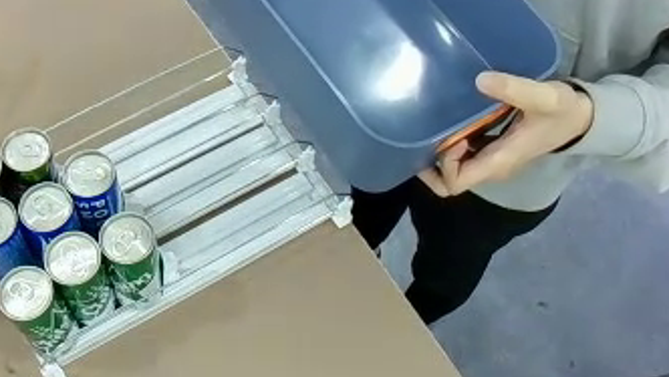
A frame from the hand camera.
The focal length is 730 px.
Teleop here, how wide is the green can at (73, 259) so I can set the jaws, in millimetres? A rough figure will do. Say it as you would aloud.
Forty-four millimetres.
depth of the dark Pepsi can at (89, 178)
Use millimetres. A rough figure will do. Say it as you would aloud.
Six hundred seventy-five millimetres.
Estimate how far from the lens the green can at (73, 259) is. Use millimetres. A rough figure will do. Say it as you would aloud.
Six hundred thirty-eight millimetres.
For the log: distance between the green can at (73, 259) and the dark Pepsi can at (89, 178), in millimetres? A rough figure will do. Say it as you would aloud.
Eighty-three millimetres.
